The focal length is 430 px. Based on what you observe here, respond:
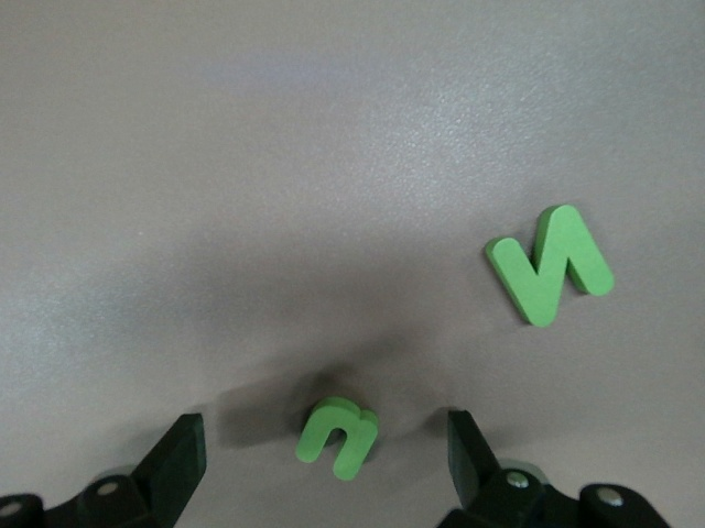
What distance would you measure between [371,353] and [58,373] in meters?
0.115

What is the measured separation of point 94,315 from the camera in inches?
5.95

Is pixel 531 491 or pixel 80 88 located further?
pixel 80 88

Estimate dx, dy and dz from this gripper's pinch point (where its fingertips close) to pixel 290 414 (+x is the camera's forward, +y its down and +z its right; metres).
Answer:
(-0.012, -0.007, -0.012)

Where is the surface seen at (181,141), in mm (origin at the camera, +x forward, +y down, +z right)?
(142, -42, -58)

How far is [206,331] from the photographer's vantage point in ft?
0.491

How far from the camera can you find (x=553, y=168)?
137 mm

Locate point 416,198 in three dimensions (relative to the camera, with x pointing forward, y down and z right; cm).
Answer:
(14.1, -2.2, 2.1)

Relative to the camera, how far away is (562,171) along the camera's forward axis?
13.7 centimetres

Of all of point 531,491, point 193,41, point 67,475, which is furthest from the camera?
point 67,475

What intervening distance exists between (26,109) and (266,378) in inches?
4.85

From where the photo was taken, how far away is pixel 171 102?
0.141 metres

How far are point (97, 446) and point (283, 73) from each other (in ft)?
0.492

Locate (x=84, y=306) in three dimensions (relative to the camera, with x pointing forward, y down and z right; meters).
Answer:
(0.151, 0.014, -0.096)

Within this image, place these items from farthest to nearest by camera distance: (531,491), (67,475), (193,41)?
(67,475)
(193,41)
(531,491)

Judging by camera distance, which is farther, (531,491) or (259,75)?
(259,75)

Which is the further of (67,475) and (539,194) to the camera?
(67,475)

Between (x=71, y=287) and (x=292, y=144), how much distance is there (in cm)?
9.4

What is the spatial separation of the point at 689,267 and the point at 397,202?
98mm

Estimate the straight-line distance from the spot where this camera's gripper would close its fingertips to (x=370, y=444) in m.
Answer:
0.024

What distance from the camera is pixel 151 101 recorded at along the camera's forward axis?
14.1cm

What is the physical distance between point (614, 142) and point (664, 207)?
1.07 inches

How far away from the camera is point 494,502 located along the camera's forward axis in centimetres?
9.7

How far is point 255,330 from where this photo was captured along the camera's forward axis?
0.149 m

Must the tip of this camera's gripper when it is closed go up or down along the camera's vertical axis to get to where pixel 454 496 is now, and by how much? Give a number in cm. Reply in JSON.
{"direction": "down", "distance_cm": 2.4}

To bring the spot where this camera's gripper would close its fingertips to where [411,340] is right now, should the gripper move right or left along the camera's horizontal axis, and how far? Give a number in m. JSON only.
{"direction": "right", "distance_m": 0.030}

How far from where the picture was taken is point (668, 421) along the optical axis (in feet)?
0.477
